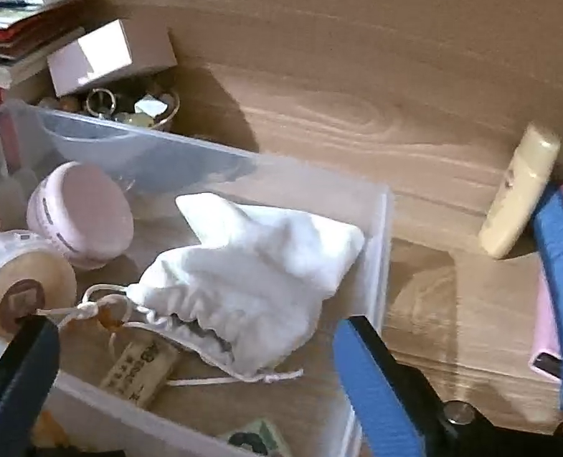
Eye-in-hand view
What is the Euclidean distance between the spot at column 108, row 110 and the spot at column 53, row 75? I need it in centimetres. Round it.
approximately 5 cm
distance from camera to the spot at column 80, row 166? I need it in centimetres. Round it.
approximately 23 cm
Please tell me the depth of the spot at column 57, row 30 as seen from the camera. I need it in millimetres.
approximately 278 mm
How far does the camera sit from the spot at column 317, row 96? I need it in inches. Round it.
approximately 13 in
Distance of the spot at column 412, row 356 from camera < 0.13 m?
no
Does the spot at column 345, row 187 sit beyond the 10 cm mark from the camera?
yes
